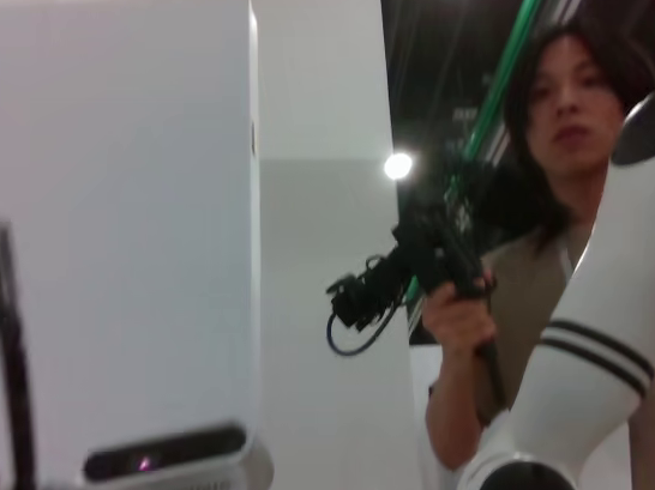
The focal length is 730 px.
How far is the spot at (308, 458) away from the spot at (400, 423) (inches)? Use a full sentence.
Going straight from the spot at (308, 458) to the spot at (400, 423) covers 9.1 inches.
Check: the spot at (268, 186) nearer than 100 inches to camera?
Yes.
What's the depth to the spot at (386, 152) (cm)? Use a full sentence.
Relative to the camera, the spot at (386, 152) sits at a depth of 205.7 centimetres.
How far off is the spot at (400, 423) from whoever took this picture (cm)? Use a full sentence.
Looking through the camera, the spot at (400, 423) is about 172.6 centimetres away.
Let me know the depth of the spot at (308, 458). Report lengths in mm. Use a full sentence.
The spot at (308, 458) sits 1689 millimetres from the camera.
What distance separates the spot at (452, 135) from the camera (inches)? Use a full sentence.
From where the picture was taken, the spot at (452, 135) is about 185.1 inches away.
